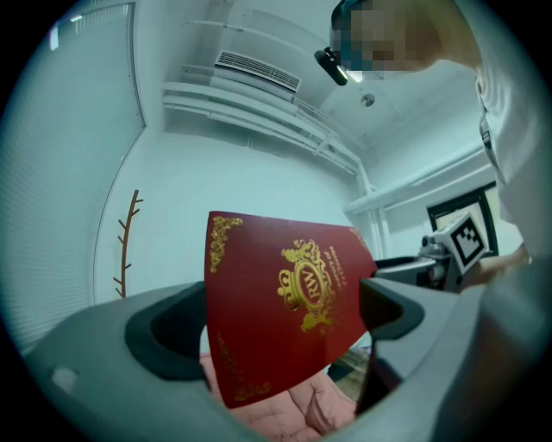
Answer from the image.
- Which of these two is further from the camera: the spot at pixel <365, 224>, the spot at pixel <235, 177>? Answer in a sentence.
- The spot at pixel <365, 224> is farther.
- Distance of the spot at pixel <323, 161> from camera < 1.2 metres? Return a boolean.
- False
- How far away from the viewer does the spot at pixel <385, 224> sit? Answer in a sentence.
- It's 1.8 metres away.
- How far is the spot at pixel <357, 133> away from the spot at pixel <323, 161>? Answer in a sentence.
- The distance is about 0.9 metres.
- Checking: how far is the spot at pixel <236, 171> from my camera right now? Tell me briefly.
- Roughly 1.4 metres.
